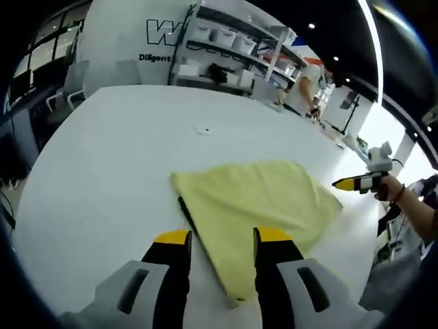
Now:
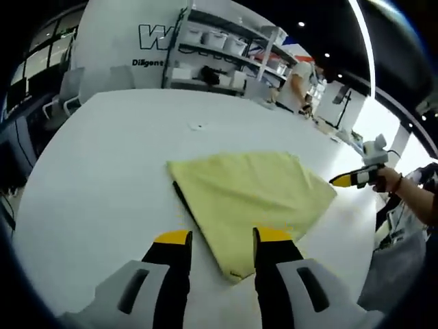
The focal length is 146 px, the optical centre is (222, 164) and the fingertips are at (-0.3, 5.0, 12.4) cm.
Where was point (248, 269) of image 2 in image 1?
[251, 292]
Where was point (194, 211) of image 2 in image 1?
[199, 229]
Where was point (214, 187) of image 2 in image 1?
[221, 202]
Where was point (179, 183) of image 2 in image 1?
[185, 198]
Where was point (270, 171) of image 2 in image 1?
[279, 183]
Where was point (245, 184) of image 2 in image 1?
[253, 198]
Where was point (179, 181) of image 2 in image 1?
[185, 196]
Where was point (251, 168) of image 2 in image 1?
[260, 179]
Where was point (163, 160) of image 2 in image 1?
[168, 169]
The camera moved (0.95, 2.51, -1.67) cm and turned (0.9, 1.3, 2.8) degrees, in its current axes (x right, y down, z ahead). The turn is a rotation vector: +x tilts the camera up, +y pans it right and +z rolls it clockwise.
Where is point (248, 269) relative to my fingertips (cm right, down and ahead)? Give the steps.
Same point in image 1: (251, 292)
Lens distortion: too large to triangulate
Depth ≈ 13.6 cm
Right of the camera ≈ 3.0 cm
Down from the camera ≈ 12.2 cm
Offset = (right, down, depth) - fingertips = (3.0, 12.2, 13.6) - (-0.3, 5.0, 12.4) = (3.3, 7.2, 1.2) cm
Would the fingertips close on that exact spot? no
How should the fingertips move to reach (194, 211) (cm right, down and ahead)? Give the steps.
Same point in image 1: (199, 229)
Lens distortion: too large to triangulate
Depth ≈ 18.4 cm
Right of the camera ≈ -3.7 cm
Down from the camera ≈ 6.2 cm
Offset = (right, down, depth) - fingertips = (-3.7, 6.2, 18.4) - (-0.3, 5.0, 12.4) = (-3.4, 1.2, 6.0) cm
Would the fingertips close on that exact spot? no
